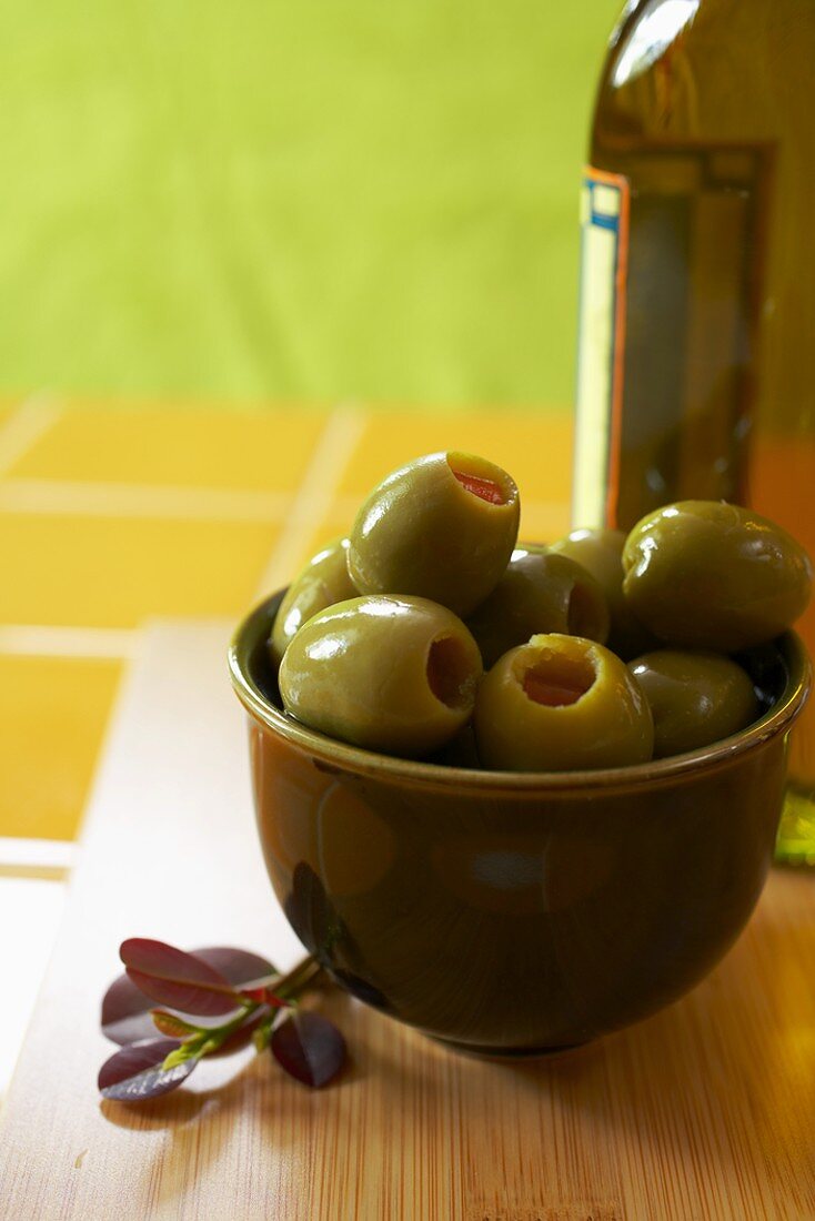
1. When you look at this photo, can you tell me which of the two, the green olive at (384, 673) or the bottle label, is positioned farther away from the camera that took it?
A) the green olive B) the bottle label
B
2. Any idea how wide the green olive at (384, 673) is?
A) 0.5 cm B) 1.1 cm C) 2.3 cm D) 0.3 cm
C
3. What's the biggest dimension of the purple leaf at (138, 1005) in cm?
2.9 cm.
